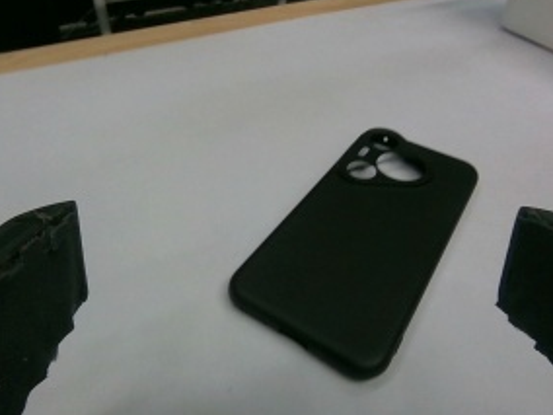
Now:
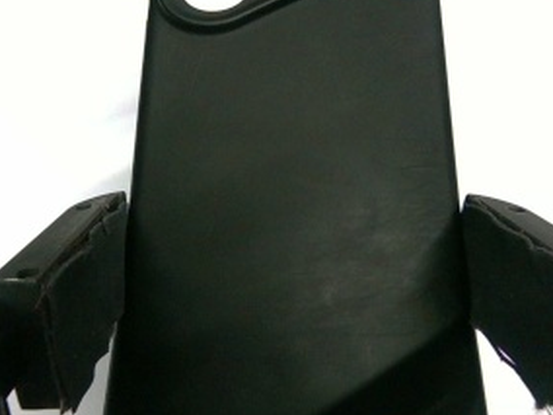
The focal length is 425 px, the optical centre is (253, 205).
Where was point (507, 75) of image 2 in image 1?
out of view
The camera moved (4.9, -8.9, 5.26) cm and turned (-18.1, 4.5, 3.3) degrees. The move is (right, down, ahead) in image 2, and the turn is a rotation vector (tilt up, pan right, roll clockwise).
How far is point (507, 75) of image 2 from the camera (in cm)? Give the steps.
Same point in image 1: out of view, so can't triangulate
Estimated depth ≈ 23.6 cm
